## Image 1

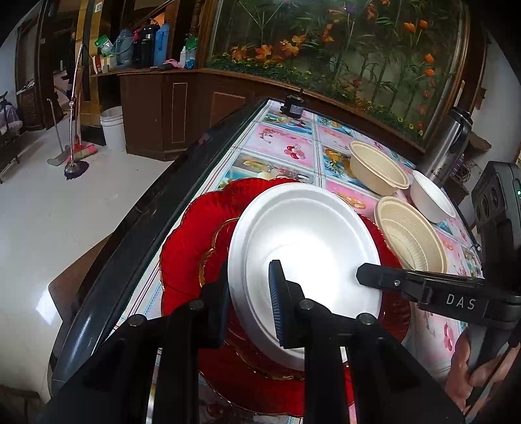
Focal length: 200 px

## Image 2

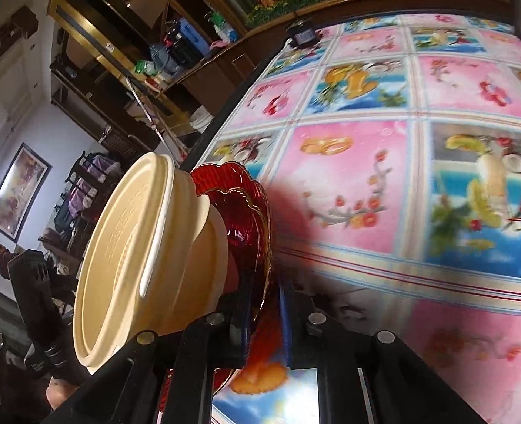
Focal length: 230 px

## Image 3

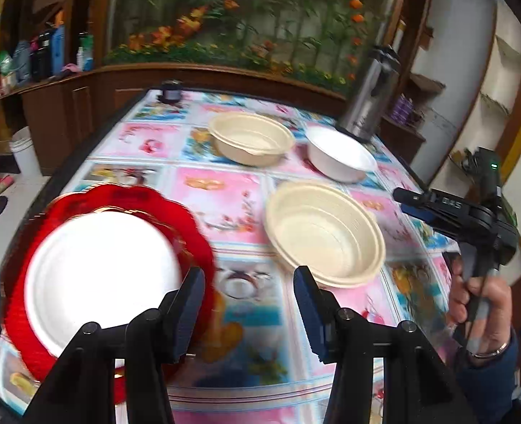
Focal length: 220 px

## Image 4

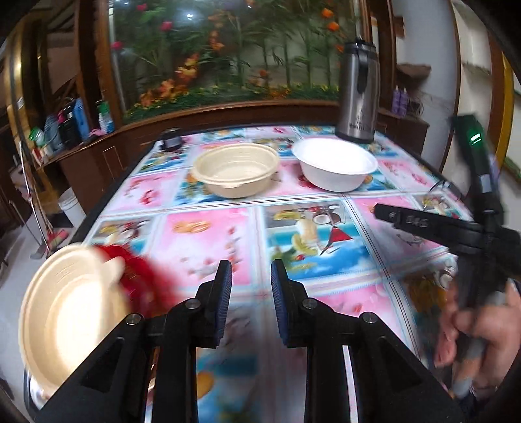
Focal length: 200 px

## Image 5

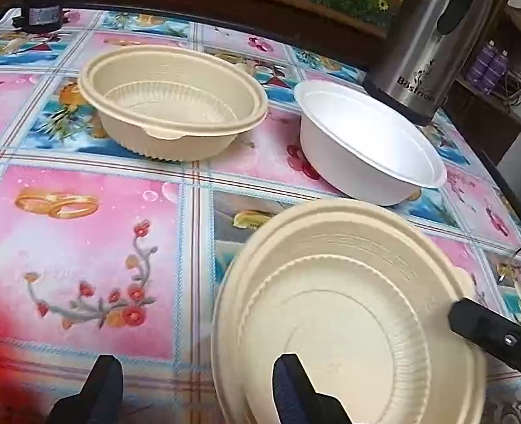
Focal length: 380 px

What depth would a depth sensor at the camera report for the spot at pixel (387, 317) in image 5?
197 millimetres

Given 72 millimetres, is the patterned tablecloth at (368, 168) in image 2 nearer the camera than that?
Nope

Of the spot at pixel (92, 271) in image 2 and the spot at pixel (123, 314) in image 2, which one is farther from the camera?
The spot at pixel (92, 271) in image 2

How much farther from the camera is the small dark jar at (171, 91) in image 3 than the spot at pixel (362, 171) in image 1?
158 millimetres

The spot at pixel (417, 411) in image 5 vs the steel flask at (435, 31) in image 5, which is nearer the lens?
The spot at pixel (417, 411) in image 5

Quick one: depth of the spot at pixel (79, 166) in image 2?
2098 millimetres

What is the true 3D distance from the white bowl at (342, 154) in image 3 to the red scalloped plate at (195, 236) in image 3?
374 millimetres

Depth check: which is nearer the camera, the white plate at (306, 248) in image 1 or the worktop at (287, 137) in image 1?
The white plate

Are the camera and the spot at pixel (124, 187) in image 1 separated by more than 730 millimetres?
Yep

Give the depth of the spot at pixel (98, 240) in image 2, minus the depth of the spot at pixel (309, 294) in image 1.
34 millimetres

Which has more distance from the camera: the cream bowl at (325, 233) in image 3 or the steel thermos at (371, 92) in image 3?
The steel thermos

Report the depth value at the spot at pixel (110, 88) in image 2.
3315 millimetres

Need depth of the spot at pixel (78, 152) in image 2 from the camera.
3394 millimetres

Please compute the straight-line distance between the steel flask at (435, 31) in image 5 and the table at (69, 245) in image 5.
525 millimetres

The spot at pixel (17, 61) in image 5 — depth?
329 millimetres

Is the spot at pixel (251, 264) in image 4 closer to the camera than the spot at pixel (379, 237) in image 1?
Nope

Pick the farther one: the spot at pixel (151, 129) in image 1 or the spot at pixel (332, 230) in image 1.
The spot at pixel (151, 129) in image 1

